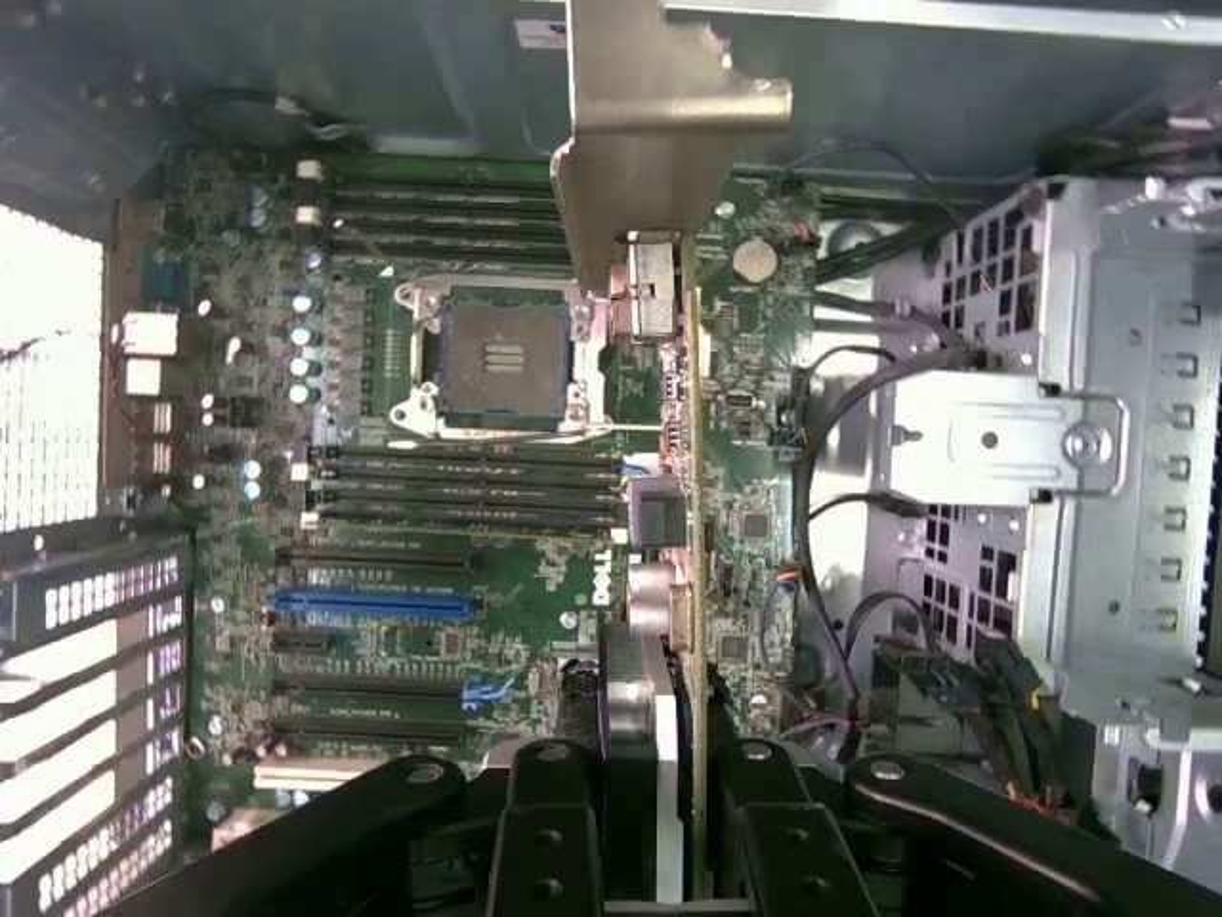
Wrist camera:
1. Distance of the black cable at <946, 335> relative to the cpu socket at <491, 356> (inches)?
roughly 8.3 inches
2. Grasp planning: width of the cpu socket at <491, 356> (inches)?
roughly 3.3 inches
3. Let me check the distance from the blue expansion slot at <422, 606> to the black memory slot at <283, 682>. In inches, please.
roughly 2.9 inches
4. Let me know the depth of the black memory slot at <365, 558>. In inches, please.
roughly 13.7 inches
